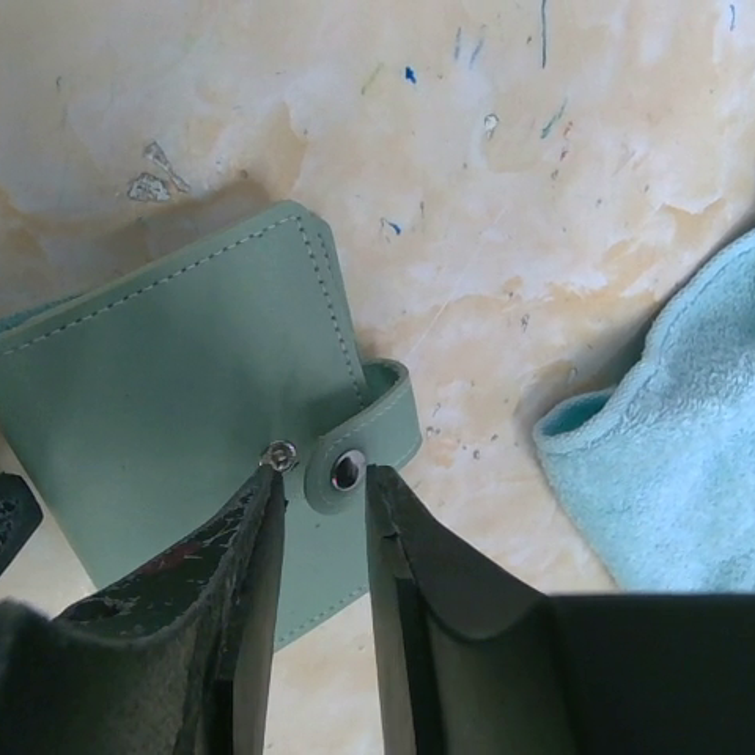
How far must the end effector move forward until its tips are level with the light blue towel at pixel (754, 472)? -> Approximately 2.1 in.
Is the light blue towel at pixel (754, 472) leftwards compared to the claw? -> Nope.
